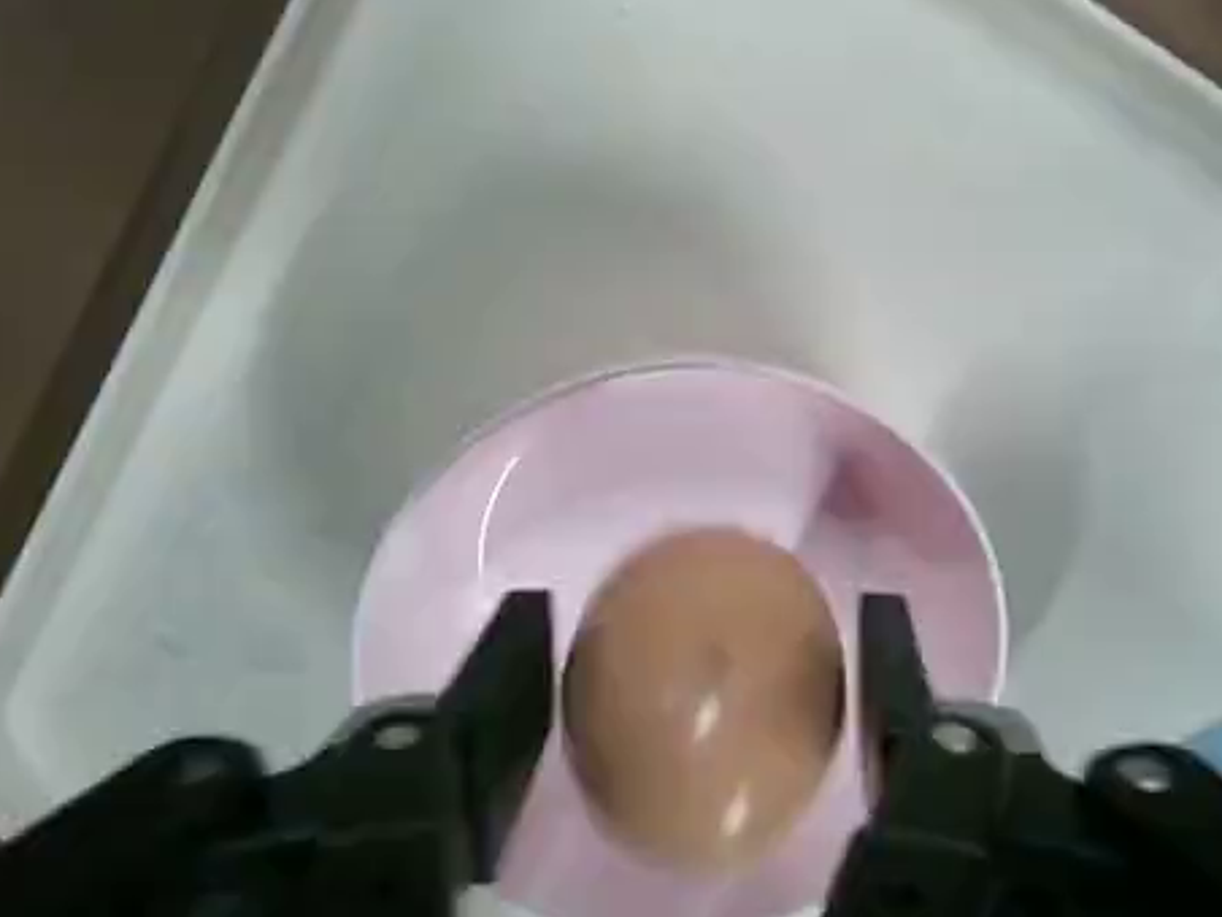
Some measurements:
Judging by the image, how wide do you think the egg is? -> 38 millimetres
